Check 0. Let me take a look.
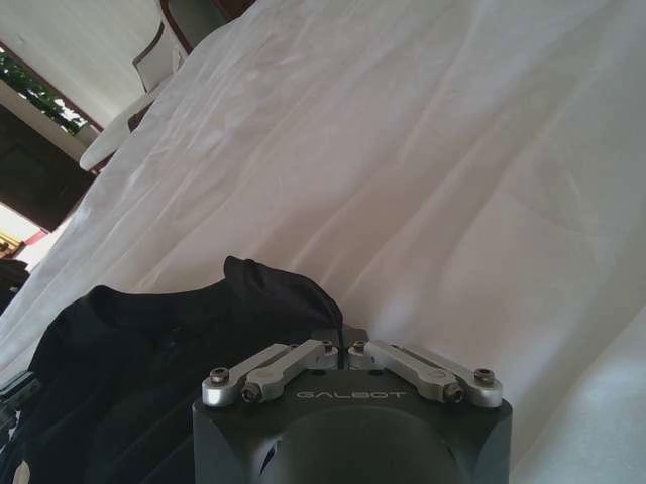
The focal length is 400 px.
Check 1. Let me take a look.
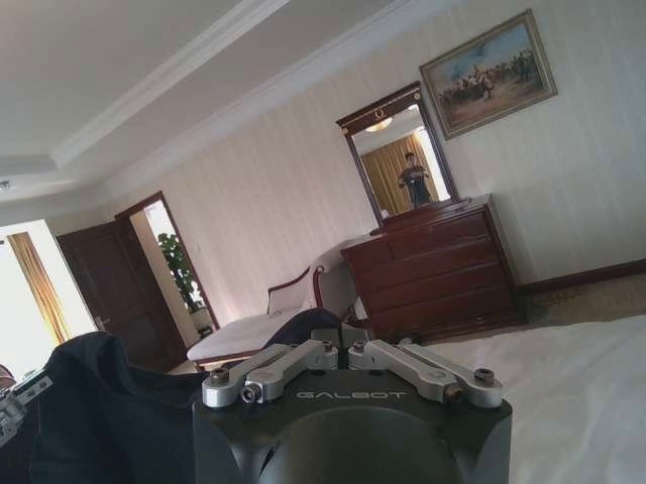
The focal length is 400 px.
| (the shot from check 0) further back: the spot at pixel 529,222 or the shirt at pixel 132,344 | shirt at pixel 132,344 |
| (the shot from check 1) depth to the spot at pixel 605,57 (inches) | 100.3 |
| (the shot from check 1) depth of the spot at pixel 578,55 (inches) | 102.3 |
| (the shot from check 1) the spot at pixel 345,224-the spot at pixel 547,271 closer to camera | spot at pixel 547,271 |
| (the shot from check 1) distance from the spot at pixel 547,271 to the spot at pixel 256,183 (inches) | 105.0 |
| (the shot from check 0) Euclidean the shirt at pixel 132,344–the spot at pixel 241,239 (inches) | 5.1 |
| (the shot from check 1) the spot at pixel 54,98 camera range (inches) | 104.0 |
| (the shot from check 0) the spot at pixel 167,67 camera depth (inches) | 131.1 |
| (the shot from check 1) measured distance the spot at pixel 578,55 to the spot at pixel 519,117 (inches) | 19.5 |
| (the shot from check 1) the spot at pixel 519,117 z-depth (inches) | 111.6 |
